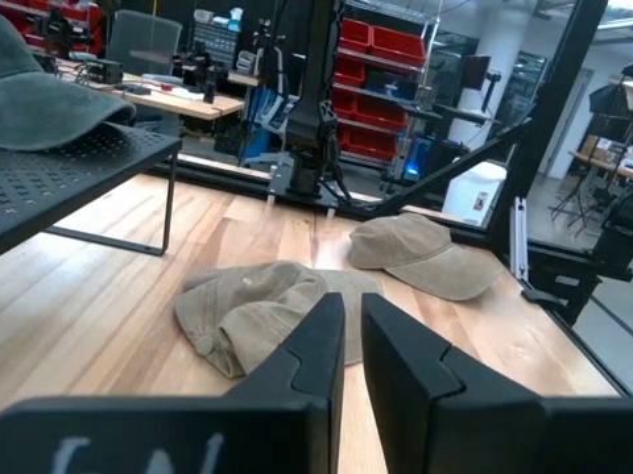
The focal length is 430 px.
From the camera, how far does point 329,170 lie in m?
0.791

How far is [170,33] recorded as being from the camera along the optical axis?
2844 millimetres

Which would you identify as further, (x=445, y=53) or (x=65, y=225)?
(x=445, y=53)

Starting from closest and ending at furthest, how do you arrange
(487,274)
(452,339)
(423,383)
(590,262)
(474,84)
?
(423,383)
(452,339)
(487,274)
(590,262)
(474,84)

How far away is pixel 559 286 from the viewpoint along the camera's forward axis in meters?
0.800

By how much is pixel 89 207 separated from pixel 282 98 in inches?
144.09

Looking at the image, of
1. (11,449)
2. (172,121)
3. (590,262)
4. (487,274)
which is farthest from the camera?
(172,121)

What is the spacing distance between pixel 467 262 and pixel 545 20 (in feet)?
13.884

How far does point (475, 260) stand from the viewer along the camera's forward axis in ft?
1.924

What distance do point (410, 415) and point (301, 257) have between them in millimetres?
507

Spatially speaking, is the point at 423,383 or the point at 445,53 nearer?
the point at 423,383

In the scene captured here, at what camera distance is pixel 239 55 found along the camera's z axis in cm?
457.1

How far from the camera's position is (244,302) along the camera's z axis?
0.378 m

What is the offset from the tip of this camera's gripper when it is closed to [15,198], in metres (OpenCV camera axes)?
(-0.173, -0.041, 0.120)

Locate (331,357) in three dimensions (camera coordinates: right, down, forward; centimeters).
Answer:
(0.3, 2.0, 7.1)

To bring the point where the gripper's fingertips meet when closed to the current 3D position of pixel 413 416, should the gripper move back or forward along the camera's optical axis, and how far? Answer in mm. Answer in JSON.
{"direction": "back", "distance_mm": 42}

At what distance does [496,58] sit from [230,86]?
8.306ft

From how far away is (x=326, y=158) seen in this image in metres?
0.735

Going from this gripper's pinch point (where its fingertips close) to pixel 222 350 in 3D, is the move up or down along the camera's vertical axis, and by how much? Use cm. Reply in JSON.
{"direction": "down", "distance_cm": 7.1}

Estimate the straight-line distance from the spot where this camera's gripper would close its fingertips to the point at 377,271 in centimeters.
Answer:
48.7

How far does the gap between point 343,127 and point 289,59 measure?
91.4 centimetres

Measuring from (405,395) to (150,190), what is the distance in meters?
0.663

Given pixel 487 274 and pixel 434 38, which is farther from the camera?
pixel 434 38

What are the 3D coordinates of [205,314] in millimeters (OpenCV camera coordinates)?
(-98, 68, 373)

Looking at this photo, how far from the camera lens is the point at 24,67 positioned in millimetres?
377

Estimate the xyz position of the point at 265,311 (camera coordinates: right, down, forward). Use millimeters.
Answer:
(-42, 61, 350)

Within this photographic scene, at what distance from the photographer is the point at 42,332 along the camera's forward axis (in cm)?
33.0
